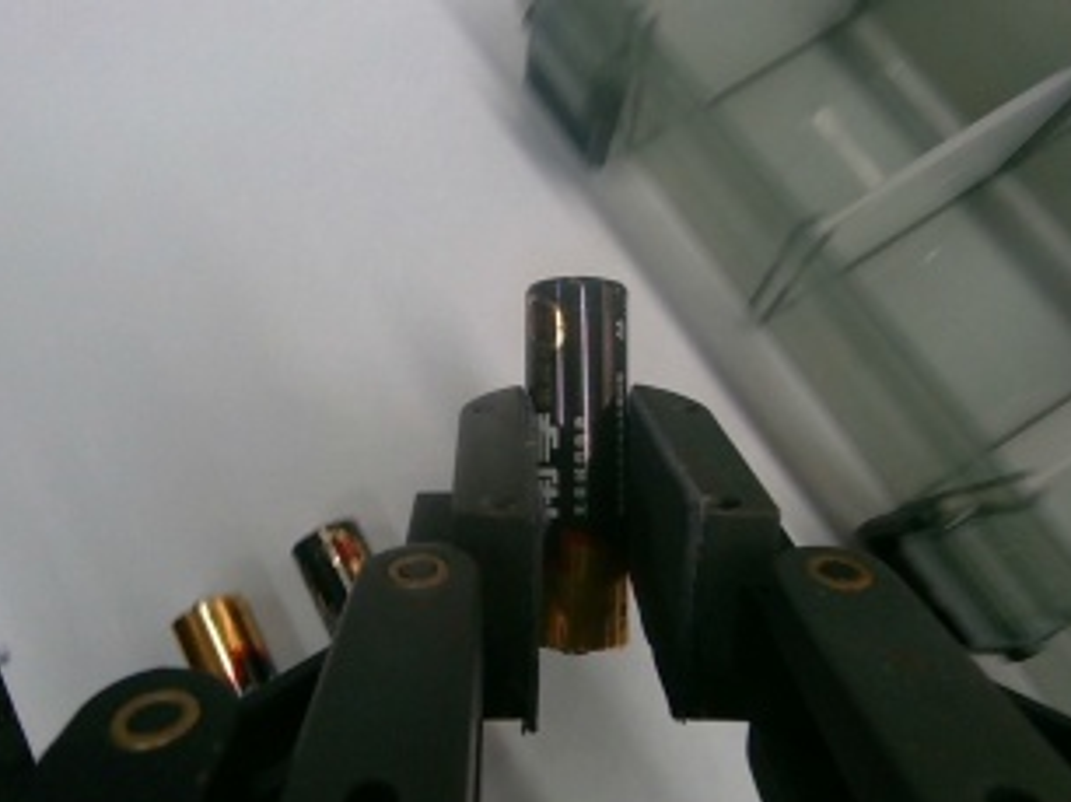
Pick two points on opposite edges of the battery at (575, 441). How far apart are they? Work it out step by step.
Physical size ~ 4.8 cm
Edges: (575, 278), (575, 653)
Size in pixels = 653 - 278 = 375 px
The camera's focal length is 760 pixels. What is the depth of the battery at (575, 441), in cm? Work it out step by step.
Depth = focal length * physical size / size in pixels = 760 * 4.8 / 375 = 9.7 cm
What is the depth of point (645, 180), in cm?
16.9
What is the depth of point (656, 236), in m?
0.167
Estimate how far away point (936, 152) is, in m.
0.120
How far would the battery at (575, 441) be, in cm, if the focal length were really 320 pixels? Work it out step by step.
Depth = focal length * physical size / size in pixels = 320 * 4.8 / 375 = 4.1 cm
